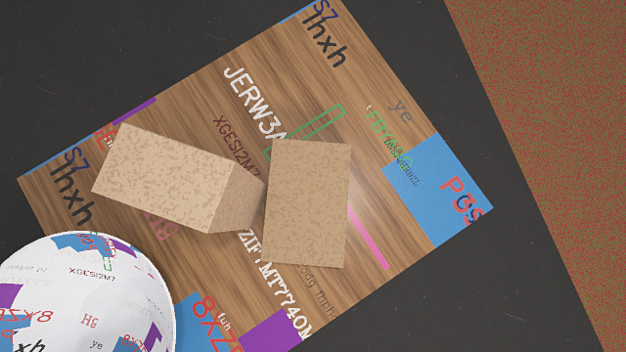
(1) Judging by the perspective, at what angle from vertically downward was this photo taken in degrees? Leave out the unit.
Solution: 8
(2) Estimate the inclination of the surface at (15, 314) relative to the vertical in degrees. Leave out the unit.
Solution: 40
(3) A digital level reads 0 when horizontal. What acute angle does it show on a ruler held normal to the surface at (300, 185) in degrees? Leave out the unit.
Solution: 90
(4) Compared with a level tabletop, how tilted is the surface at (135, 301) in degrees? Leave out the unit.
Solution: 0
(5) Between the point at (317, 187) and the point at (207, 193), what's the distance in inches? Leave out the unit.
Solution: 5.5
